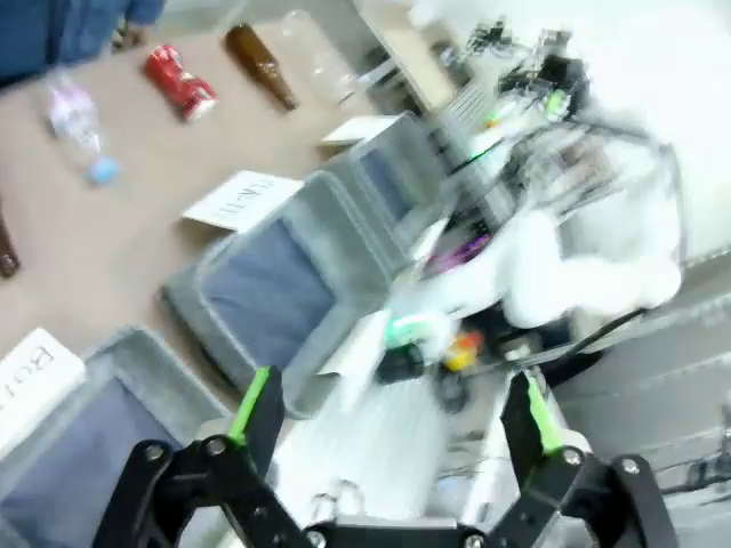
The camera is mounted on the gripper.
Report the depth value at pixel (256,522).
7.2 centimeters
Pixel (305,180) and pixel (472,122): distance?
185.4 centimeters
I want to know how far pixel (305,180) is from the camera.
54.7 centimeters
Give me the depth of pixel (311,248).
64.0 centimeters
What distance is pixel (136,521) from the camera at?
6.7 centimeters
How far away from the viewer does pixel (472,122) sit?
211.5 centimeters
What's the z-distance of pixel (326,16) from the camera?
276.0 centimeters
